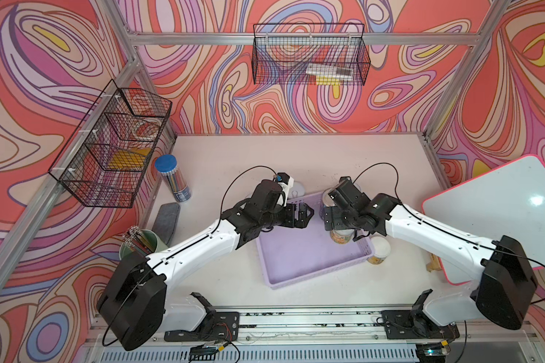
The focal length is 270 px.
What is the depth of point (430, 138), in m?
1.267
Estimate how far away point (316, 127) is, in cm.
125.1
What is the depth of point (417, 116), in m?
1.204
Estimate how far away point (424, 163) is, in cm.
114.0
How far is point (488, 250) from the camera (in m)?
0.447
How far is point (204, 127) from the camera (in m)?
1.236
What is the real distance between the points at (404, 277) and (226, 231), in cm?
61.8
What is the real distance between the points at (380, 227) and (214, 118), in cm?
87.8
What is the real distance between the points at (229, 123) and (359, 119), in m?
0.587
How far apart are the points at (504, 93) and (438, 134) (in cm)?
38.7
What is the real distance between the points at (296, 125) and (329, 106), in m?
0.176
